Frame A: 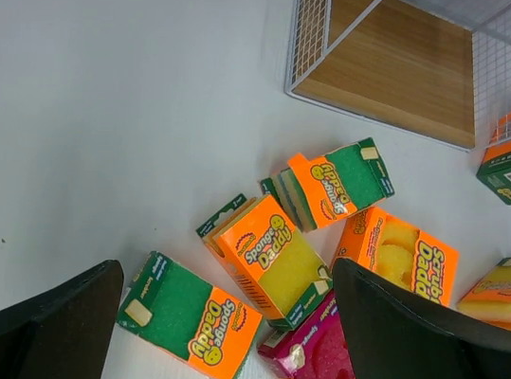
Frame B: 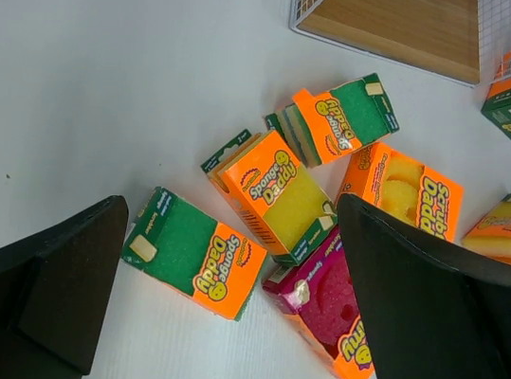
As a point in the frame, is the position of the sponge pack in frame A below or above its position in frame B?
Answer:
Below.
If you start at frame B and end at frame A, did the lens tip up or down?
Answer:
Up.
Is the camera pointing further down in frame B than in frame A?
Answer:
Yes.
